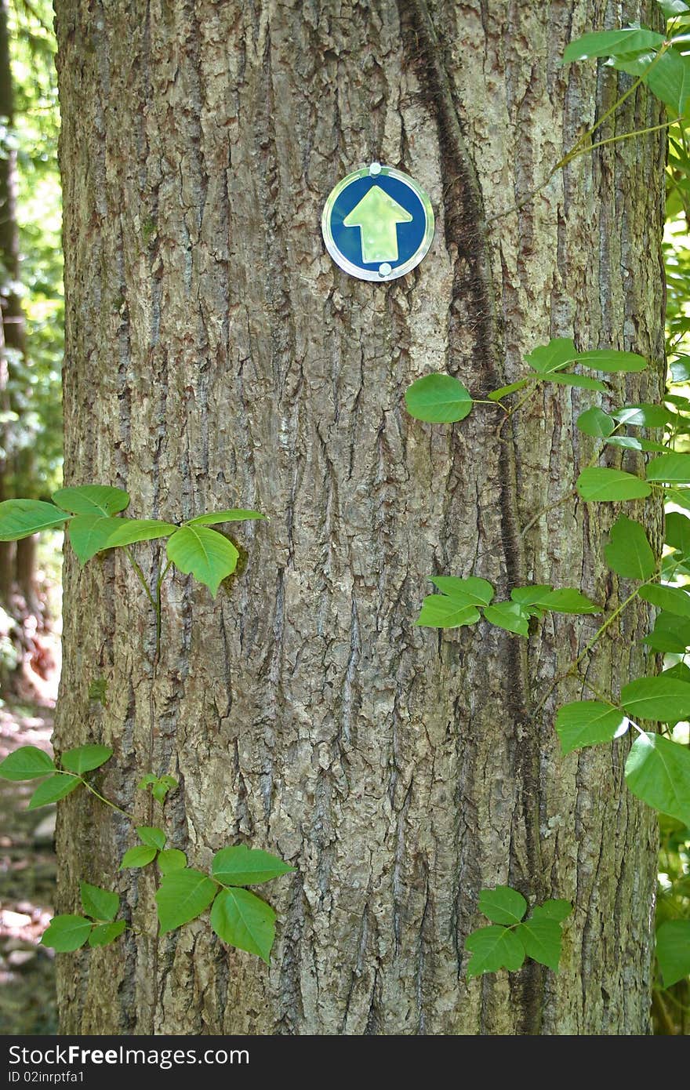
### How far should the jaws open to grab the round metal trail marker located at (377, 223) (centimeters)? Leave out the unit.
9.2

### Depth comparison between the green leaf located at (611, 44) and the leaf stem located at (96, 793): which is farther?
leaf stem

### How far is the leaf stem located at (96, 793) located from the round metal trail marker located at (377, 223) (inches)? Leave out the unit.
22.1

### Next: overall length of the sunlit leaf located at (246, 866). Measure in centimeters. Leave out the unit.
6.8

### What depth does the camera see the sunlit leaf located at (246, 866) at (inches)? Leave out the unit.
38.4

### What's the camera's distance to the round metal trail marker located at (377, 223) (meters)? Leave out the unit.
0.960

